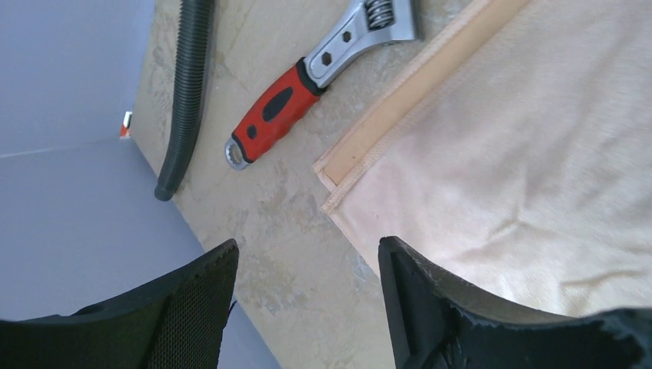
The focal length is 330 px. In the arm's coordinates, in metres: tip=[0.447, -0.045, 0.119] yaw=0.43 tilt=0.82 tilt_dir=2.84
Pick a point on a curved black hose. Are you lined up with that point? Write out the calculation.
Curved black hose: at (191, 24)
Spot straight below the gripper: (410, 189)
Offset right in the picture ~ -0.194 m
Offset up in the picture ~ 0.113 m
Picture right, in the arm's axes = (cos(yaw), sin(yaw)) = (cos(0.43), sin(0.43)) = (0.909, 0.417)
Picture up, in the arm's axes = (-sin(yaw), cos(yaw)) = (-0.417, 0.909)
Move = offset right * picture right + offset up * picture up = -0.194 * (0.909, 0.417) + 0.113 * (-0.417, 0.909) = (-0.223, 0.022) m
Goal = tip + move = (0.447, -0.045) + (-0.223, 0.022) = (0.224, -0.023) m
Distance to move = sqrt((-0.223)**2 + 0.022**2) = 0.224 m
Lined up (within 0.02 m)? 0.224 >= 0.02, so no
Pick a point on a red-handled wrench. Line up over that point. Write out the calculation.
Red-handled wrench: at (379, 22)
Spot straight below the gripper: (410, 189)
Offset right in the picture ~ -0.020 m
Offset up in the picture ~ 0.102 m
Picture right, in the arm's axes = (cos(yaw), sin(yaw)) = (cos(0.43), sin(0.43)) = (0.909, 0.417)
Picture up, in the arm's axes = (-sin(yaw), cos(yaw)) = (-0.417, 0.909)
Move = offset right * picture right + offset up * picture up = -0.020 * (0.909, 0.417) + 0.102 * (-0.417, 0.909) = (-0.061, 0.084) m
Goal = tip + move = (0.447, -0.045) + (-0.061, 0.084) = (0.386, 0.039) m
Distance to move = sqrt((-0.061)**2 + 0.084**2) = 0.104 m
Already lined up (within 0.02 m)? 0.104 >= 0.02, so no
